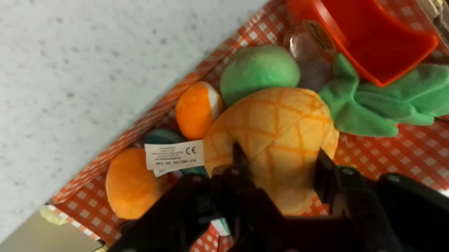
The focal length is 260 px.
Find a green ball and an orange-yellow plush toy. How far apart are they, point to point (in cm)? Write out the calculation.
Green ball: at (262, 68), depth ≈ 18.2 cm
Orange-yellow plush toy: at (134, 188), depth ≈ 18.9 cm
Offset across the image ≈ 12.7 cm
Depth offset = 18.9 - 18.2 = 0.7 cm
Total distance = sqrt(offset across the image^2 + depth offset^2) = sqrt(12.7^2 + 0.7^2) = 12.7 cm
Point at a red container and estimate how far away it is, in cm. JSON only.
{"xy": [353, 29], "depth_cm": 17.4}
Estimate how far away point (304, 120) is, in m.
0.146
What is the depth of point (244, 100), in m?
0.166
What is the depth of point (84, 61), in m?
0.081
